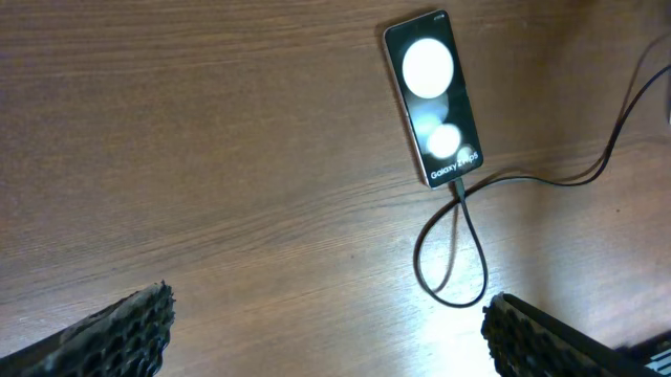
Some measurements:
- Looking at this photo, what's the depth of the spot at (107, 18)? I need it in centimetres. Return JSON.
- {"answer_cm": 26}
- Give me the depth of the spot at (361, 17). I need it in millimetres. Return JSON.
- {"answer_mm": 310}
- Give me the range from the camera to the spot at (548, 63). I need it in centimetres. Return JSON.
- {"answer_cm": 38}
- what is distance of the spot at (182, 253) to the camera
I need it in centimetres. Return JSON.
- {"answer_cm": 31}
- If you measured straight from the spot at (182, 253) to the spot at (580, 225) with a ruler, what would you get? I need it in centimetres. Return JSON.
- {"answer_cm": 48}
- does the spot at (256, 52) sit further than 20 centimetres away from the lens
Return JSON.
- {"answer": true}
